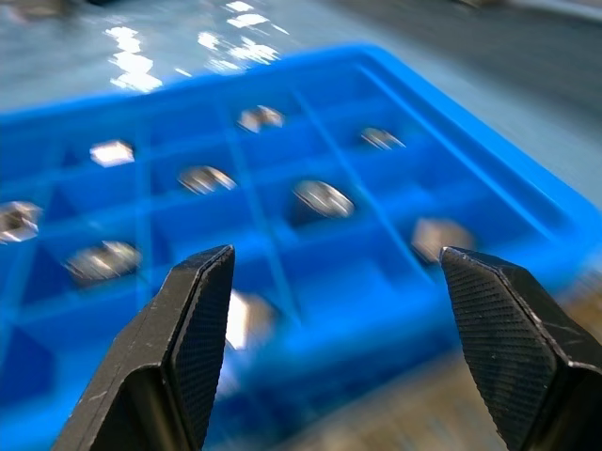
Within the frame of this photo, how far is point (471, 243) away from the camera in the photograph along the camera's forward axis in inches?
6.31

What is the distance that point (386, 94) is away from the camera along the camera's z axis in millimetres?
230

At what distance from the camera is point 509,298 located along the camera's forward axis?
0.073m

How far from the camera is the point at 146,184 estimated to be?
0.205 metres

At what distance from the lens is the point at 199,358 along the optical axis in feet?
0.235

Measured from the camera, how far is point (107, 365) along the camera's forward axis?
0.061 meters

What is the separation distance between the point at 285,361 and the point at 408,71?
7.83 inches

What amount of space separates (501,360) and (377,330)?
0.042 metres

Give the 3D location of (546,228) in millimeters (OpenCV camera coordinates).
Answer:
(95, 0, 139)

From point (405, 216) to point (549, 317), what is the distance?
108 mm

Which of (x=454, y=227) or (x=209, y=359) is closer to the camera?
(x=209, y=359)

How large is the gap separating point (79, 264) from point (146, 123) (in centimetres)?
10.7

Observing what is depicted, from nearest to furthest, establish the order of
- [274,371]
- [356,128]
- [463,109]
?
1. [274,371]
2. [463,109]
3. [356,128]

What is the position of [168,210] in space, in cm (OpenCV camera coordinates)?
(-6.4, -0.9, 18.5)

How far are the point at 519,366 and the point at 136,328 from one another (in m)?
0.071

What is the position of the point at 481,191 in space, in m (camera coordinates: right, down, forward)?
(0.083, -0.017, 0.166)

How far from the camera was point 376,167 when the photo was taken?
0.678 ft

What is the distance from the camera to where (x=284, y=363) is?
11.0 cm

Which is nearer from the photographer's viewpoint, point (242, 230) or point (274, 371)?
point (274, 371)

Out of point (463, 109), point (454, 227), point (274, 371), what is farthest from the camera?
point (463, 109)

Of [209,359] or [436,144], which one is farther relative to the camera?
[436,144]

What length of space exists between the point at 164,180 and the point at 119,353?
0.167 meters

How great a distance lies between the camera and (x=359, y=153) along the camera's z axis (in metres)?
0.204
